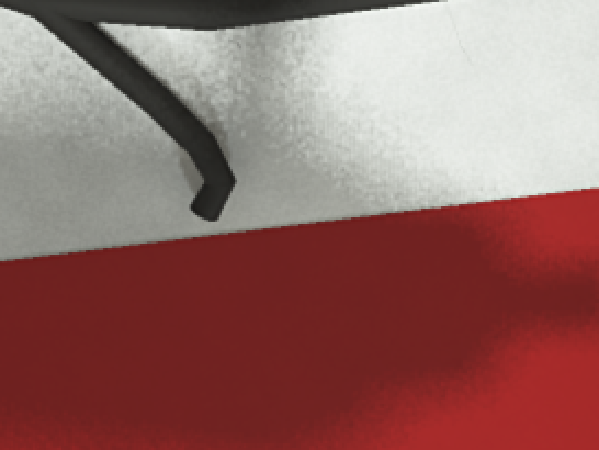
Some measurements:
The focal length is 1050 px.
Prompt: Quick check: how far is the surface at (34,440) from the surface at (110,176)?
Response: 2.5 inches

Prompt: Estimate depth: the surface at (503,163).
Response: 7.9 inches

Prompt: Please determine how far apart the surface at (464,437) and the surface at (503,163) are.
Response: 2.4 inches

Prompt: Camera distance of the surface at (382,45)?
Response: 7.5 inches

